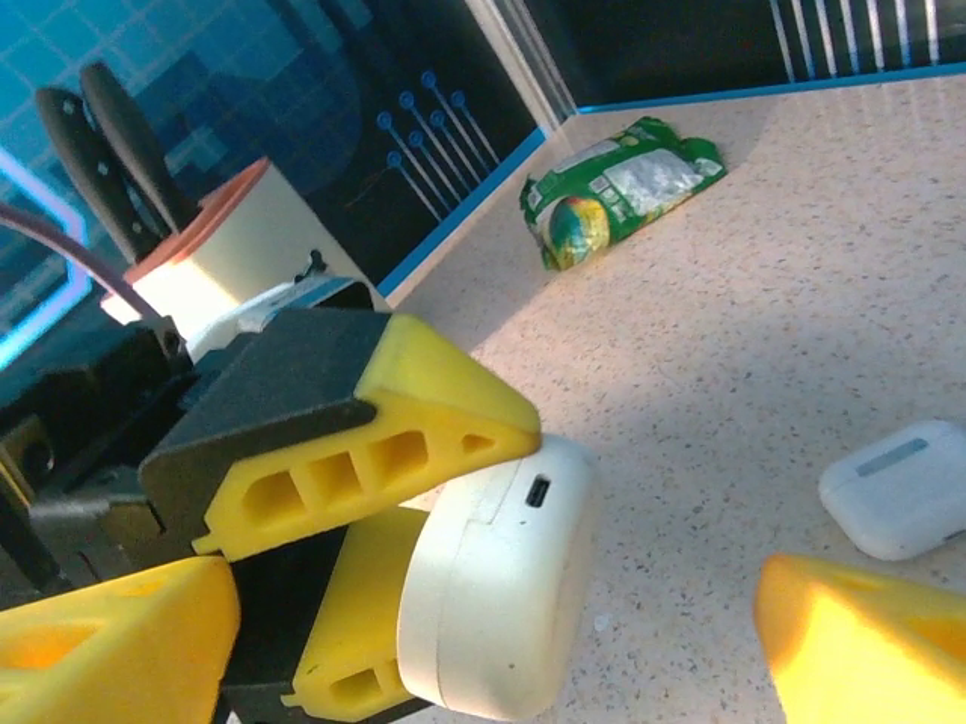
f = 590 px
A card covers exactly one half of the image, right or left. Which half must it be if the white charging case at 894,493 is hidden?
right
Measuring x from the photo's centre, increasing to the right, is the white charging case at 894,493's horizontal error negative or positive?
positive
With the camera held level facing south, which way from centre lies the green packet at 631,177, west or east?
west
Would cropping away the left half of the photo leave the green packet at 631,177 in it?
yes
